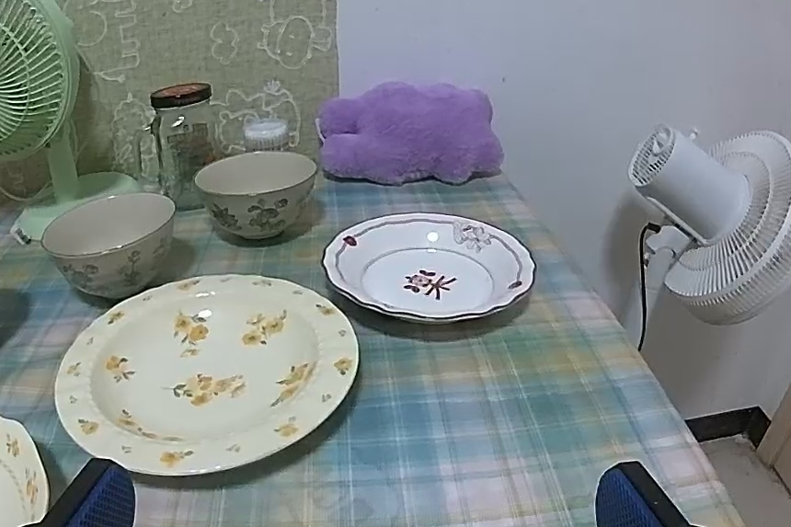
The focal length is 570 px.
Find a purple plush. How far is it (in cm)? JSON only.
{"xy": [401, 132], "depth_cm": 66.1}
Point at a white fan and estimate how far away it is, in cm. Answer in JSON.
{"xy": [743, 203], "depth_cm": 61.2}
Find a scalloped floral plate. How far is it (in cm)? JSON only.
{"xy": [207, 373], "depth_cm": 38.9}
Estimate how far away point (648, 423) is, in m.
0.341
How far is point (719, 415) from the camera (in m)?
1.163
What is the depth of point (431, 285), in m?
0.482
